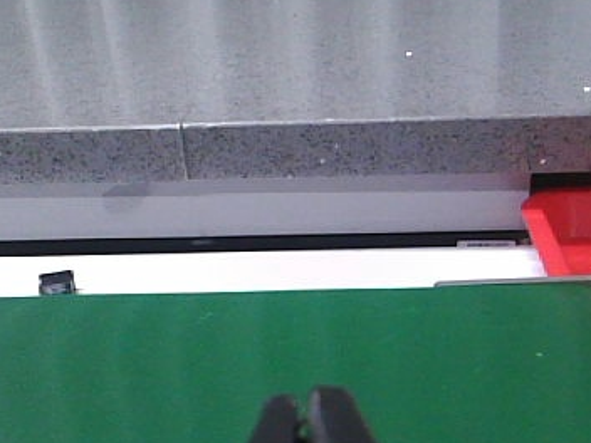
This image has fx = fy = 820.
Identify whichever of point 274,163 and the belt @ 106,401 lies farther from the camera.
point 274,163
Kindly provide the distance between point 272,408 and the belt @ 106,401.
8.9 in
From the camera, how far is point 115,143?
21.1 in
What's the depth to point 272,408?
4.2 in
